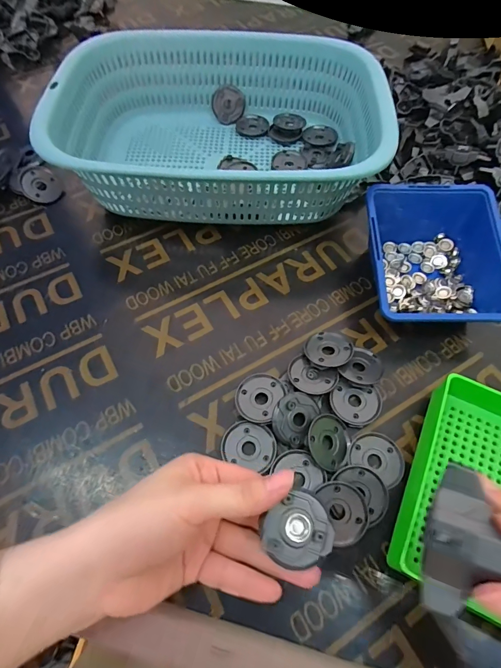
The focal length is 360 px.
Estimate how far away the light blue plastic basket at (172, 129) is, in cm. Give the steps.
Edges: (28, 132), (399, 132)
Physical size ≈ 41.8 cm
Size in the image = 399 − 28 = 371 px
Distance = focal length × physical size / size in the image = 360 × 41.8 / 371 = 40.6 cm
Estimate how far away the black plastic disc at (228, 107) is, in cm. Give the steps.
Edges: (228, 85), (228, 125)
Physical size ≈ 5.3 cm
Size in the image = 125 − 85 = 40 px
Distance = focal length × physical size / size in the image = 360 × 5.3 / 40 = 47.7 cm
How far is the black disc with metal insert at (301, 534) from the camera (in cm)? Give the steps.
Edges: (269, 557), (324, 507)
Physical size ≈ 4.3 cm
Size in the image = √((324 − 269)² + (557 − 507)²) = 74 px
Distance = focal length × physical size / size in the image = 360 × 4.3 / 74 = 20.9 cm
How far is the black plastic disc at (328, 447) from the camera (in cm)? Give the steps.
Edges: (329, 413), (329, 473)
Physical size ≈ 4.7 cm
Size in the image = 473 − 413 = 60 px
Distance = focal length × physical size / size in the image = 360 × 4.7 / 60 = 28.2 cm
